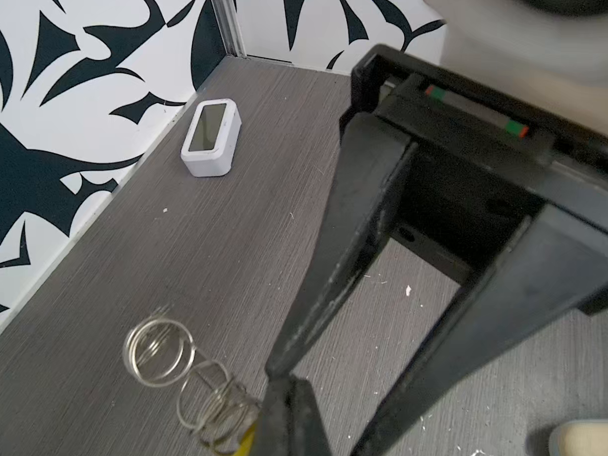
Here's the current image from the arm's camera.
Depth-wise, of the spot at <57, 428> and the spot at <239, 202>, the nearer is the spot at <57, 428>.
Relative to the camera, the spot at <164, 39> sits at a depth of 0.617 m.
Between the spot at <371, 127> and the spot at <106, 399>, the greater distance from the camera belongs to the spot at <106, 399>.
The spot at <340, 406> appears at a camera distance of 0.375 m.
